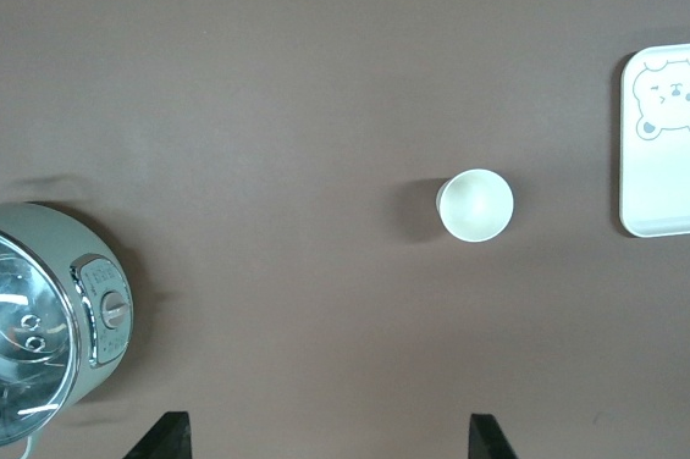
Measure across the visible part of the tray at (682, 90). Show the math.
True size: about 22.1 cm
Edges: (683, 45), (683, 233)
Size in the image = 233 - 45 = 188 px
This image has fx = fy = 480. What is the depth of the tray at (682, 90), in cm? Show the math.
Depth = focal length * true size / size in the image = 480 * 22.1 / 188 = 56.4 cm
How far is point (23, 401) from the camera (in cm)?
49.9
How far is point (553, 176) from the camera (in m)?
0.57
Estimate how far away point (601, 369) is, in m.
0.62
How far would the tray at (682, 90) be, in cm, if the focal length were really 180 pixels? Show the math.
Depth = focal length * true size / size in the image = 180 * 22.1 / 188 = 21.2 cm
